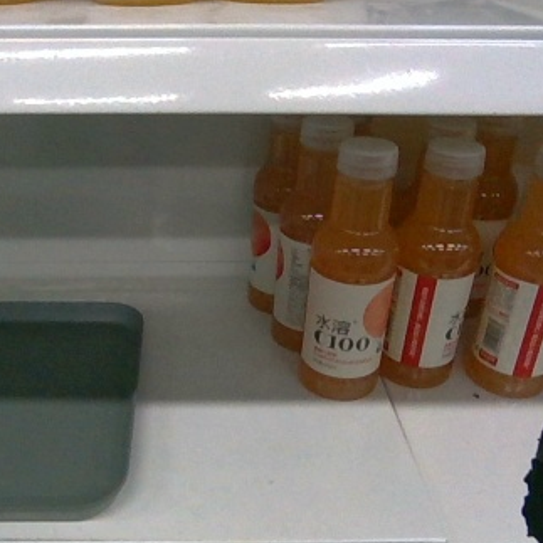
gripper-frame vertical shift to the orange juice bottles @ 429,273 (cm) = down 17
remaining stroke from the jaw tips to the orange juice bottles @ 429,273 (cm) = 36
